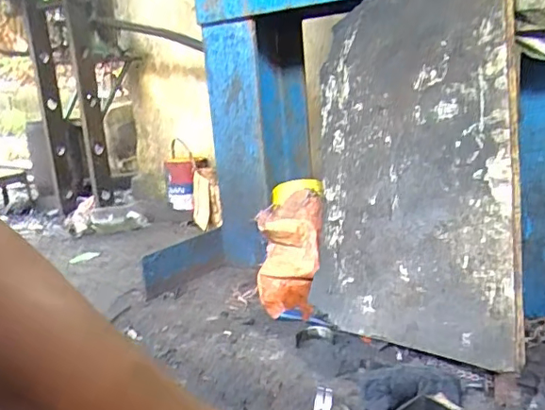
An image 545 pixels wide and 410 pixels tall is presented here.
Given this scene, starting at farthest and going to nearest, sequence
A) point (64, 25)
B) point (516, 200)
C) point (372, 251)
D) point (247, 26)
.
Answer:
point (64, 25), point (247, 26), point (372, 251), point (516, 200)

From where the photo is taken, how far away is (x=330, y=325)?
3.419 ft

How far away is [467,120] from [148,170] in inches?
68.39

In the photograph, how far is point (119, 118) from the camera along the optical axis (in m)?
2.793

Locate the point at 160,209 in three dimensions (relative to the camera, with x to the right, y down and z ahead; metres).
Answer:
(-0.438, 0.017, 2.090)

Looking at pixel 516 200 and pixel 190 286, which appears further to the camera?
pixel 190 286

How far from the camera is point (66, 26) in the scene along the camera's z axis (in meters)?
1.837

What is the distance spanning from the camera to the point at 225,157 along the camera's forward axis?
1324mm

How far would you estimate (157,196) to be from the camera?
82.78 inches

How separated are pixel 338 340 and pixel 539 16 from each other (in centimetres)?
64.2

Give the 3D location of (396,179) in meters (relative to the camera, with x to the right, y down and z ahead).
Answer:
(0.223, -0.047, 0.959)

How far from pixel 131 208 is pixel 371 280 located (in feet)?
3.689

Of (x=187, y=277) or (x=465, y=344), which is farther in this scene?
(x=187, y=277)

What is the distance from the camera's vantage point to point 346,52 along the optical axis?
3.646ft

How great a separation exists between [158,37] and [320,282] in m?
1.147

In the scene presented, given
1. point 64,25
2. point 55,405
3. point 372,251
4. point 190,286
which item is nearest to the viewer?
point 55,405

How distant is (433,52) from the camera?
89.2 centimetres

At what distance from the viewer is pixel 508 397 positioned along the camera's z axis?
2.595ft

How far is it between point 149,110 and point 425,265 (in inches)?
58.68

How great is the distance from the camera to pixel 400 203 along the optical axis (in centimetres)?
94.5

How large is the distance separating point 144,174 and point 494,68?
1.763 meters

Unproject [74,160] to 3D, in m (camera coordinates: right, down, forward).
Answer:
(-0.751, -0.170, 2.025)

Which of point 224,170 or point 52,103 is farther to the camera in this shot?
point 52,103
